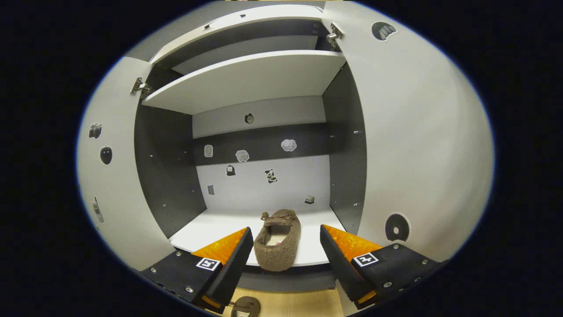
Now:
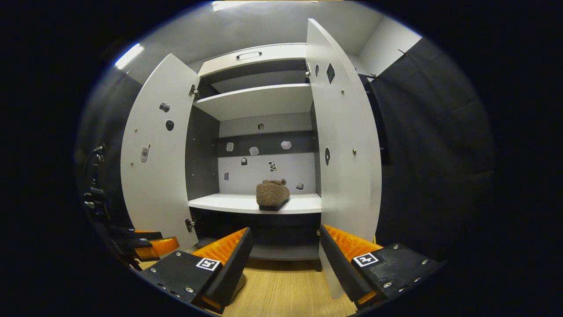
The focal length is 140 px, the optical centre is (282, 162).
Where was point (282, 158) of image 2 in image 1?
[283, 164]
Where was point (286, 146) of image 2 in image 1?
[288, 147]
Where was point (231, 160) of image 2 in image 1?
[213, 169]
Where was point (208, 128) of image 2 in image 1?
[173, 129]
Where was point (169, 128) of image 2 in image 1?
[107, 160]
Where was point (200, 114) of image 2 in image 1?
[156, 114]
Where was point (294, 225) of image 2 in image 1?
hidden
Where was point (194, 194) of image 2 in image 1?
[174, 229]
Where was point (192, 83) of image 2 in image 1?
[137, 77]
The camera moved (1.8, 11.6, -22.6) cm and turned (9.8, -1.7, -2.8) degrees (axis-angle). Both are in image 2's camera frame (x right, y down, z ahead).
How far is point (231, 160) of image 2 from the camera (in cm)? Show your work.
Match in image 1: (213, 169)
Lens distortion: too large to triangulate
Estimated depth ≈ 71.8 cm
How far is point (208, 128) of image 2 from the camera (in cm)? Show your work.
Match in image 1: (173, 129)
Lens distortion: too large to triangulate
Estimated depth ≈ 58.6 cm
